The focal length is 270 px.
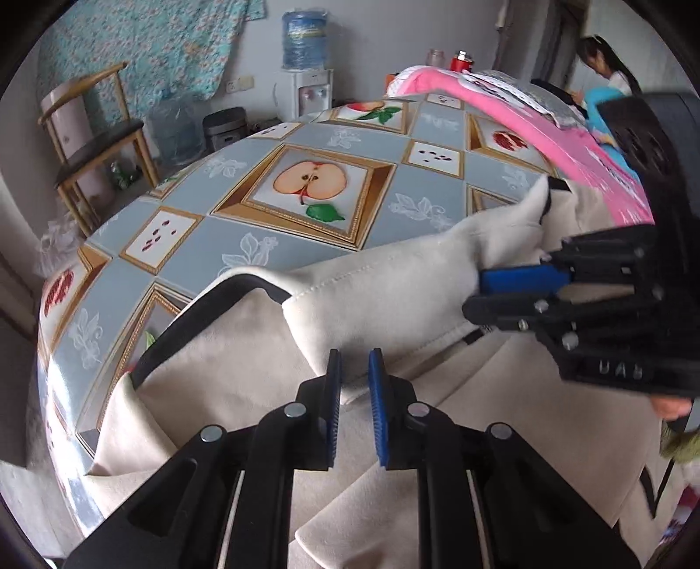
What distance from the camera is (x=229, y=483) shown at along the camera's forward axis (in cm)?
5.8

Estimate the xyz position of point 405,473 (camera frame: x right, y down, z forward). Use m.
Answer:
(0.024, 0.077, 0.096)

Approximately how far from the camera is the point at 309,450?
2.70 inches

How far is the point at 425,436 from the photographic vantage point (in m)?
0.07

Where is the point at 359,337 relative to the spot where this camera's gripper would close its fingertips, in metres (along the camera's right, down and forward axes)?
(0.004, -0.014, -0.004)

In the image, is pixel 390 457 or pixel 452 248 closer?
pixel 390 457

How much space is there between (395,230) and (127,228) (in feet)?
0.84

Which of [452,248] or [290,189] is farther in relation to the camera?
[290,189]

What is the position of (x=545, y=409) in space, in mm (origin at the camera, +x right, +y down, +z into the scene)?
(108, 63, 110)

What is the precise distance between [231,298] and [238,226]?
0.08 m

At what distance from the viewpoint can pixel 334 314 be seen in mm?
125

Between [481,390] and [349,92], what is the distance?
2.06m

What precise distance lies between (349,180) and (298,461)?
22.8cm

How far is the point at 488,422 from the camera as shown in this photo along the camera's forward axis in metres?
0.11

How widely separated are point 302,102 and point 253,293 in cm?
161.5

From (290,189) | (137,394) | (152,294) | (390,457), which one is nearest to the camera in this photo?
(390,457)

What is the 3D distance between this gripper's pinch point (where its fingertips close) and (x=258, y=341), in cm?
5.0

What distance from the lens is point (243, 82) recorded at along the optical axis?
1.12 meters

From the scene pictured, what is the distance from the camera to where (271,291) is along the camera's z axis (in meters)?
0.13

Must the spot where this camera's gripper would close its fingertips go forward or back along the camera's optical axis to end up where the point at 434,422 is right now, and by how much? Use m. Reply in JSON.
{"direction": "back", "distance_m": 0.059}

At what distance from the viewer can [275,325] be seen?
14.0 centimetres

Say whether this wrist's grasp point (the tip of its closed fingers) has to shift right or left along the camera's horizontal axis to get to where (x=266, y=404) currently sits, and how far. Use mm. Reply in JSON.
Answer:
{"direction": "left", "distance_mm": 42}

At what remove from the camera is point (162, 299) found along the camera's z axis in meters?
0.15

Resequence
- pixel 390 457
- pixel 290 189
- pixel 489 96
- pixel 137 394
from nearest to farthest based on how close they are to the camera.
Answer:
pixel 390 457, pixel 137 394, pixel 290 189, pixel 489 96

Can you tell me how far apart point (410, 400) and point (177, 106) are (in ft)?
5.09

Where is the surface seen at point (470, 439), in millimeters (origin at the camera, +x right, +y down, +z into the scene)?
(36, 44, 68)
